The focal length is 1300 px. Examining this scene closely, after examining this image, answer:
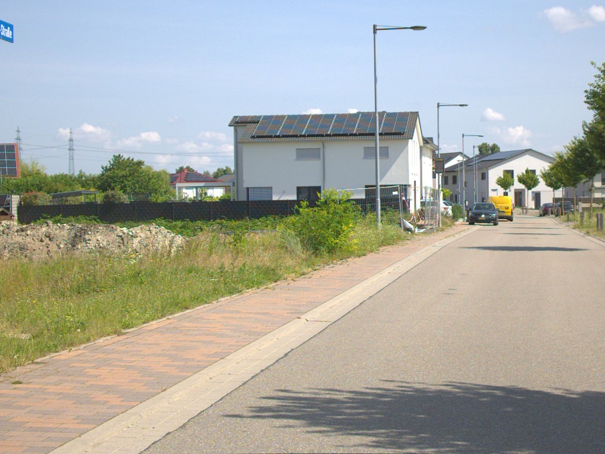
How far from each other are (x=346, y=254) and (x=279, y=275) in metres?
7.58

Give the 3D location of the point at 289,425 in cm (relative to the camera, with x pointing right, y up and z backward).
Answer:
(-9, -134, -881)

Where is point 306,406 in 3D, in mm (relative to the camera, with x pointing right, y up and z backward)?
(26, -1343, -9742)

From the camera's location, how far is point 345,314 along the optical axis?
16978mm

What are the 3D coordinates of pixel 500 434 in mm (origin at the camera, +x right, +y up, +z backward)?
(1317, -1377, -8630)

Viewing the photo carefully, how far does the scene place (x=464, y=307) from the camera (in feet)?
59.7

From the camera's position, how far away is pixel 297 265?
2527cm

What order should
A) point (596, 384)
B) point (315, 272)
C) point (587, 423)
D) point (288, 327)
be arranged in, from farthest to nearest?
point (315, 272) > point (288, 327) > point (596, 384) > point (587, 423)

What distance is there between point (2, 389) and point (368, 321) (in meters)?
6.69

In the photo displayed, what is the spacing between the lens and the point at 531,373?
11.5 m

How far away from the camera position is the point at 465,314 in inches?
671

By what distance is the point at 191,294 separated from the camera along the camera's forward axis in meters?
18.0

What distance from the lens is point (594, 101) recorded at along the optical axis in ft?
120

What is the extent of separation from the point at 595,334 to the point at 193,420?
713 centimetres

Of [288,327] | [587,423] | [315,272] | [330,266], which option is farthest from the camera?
[330,266]

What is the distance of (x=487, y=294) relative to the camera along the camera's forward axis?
66.7 ft

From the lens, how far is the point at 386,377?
1124 cm

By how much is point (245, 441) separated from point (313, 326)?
7175 mm

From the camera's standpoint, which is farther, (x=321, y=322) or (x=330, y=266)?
(x=330, y=266)

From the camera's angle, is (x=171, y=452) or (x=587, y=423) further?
(x=587, y=423)

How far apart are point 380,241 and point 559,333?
19301 millimetres

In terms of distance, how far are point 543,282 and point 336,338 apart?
961 cm

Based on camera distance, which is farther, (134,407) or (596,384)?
(596,384)
